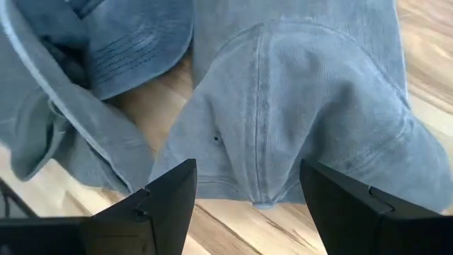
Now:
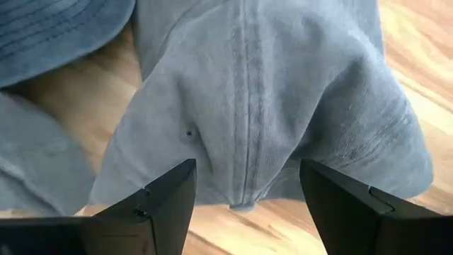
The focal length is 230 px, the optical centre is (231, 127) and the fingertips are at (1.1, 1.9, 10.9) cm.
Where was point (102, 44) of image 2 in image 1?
[166, 69]
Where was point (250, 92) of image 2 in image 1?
[258, 109]
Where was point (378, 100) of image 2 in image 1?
[369, 120]
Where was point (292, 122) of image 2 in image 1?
[291, 133]
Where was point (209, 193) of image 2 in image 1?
[235, 190]
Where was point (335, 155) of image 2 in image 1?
[334, 164]
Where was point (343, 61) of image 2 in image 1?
[335, 87]
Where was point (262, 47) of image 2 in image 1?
[270, 74]
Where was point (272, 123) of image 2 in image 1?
[274, 133]
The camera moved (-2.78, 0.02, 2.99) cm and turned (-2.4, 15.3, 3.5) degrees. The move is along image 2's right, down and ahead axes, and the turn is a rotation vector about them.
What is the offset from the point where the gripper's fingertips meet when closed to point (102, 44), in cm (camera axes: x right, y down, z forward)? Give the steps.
In image 1: (166, 69)
Lens distortion: small
Corrected for the turn = (166, 69) rotated by (2.4, -15.3, -3.5) degrees = (87, 57)
Parallax in x = 87 − 102 = -15 px
Pixels from centre = 87 − 231 = -144 px
Depth = (focal length × move right − pixels from centre × move ahead) / parallax = (230 × (-2.78) − (-144) × 2.99) / (-15) = (-639.4 − (-430.56)) / (-15) = -208.84 / (-15) = 13.9 cm
Right of the camera = (x − centre x) × depth / focal length = (102 − 231) × 13.9 / 230 = -7.8 cm
Down from the camera = (y − centre y) × depth / focal length = (44 − 127) × 13.9 / 230 = -5.0 cm
Offset = (right, down, depth) − fingertips = (-7.8, -5.0, 13.9) − (1.1, 1.9, 10.9) = (-8.9, -6.9, 3.0) cm
Between the fingers? no
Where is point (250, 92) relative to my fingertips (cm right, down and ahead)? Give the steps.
In image 1: (258, 109)
Lens distortion: small
Corrected for the turn = (258, 109) rotated by (2.4, -15.3, -3.5) degrees = (195, 99)
Parallax in x = 195 − 250 = -55 px
Pixels from centre = 195 − 231 = -36 px
Depth = (focal length × move right − pixels from centre × move ahead) / parallax = (230 × (-2.78) − (-36) × 2.99) / (-55) = (-639.4 − (-107.64)) / (-55) = -531.76 / (-55) = 9.7 cm
Right of the camera = (x − centre x) × depth / focal length = (250 − 231) × 9.7 / 230 = 0.8 cm
Down from the camera = (y − centre y) × depth / focal length = (92 − 127) × 9.7 / 230 = -1.5 cm
Offset = (right, down, depth) − fingertips = (0.8, -1.5, 9.7) − (1.1, 1.9, 10.9) = (-0.3, -3.4, -1.2) cm
Between the fingers? no
